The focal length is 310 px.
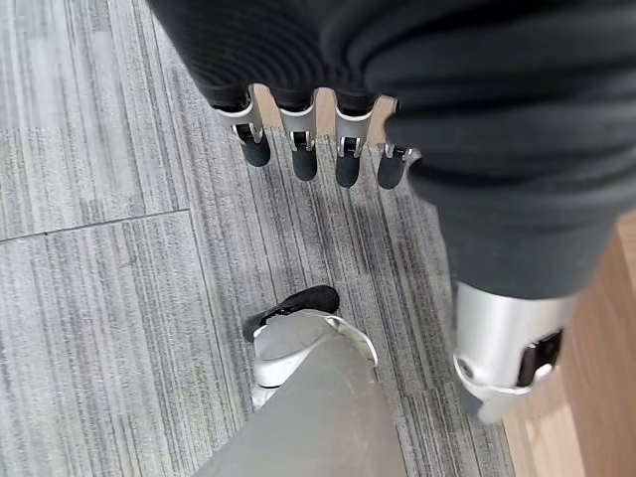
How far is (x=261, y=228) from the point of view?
578 millimetres

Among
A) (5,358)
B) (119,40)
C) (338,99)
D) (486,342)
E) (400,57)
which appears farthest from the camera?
(119,40)

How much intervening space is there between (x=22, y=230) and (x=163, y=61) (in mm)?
381

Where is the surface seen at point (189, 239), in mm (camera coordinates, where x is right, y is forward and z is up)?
(-243, 549, 29)

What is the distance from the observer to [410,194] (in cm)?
65.2

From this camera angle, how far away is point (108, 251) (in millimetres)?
522

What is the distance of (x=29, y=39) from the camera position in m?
0.54

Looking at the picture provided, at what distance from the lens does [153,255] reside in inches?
21.07

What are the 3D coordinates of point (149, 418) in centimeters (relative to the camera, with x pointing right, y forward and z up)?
(-28.5, 50.0, -26.2)

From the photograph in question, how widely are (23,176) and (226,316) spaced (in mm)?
405

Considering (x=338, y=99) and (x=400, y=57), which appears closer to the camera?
(x=400, y=57)

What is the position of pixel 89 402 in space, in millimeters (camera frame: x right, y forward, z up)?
(-373, 488, -231)

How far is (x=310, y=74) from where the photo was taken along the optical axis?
0.07m

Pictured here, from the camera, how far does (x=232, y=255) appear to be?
0.56m

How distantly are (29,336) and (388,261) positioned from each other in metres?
0.62

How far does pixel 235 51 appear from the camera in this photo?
0.236 ft

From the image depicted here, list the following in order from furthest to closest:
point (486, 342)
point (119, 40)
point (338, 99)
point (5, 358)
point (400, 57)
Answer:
point (119, 40)
point (5, 358)
point (338, 99)
point (486, 342)
point (400, 57)

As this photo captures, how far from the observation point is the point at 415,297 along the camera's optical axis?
63.0 cm

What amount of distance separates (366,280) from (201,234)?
0.32m

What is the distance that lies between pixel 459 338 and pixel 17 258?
671mm

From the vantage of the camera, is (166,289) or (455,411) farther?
(455,411)

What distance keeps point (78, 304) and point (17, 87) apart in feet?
1.28
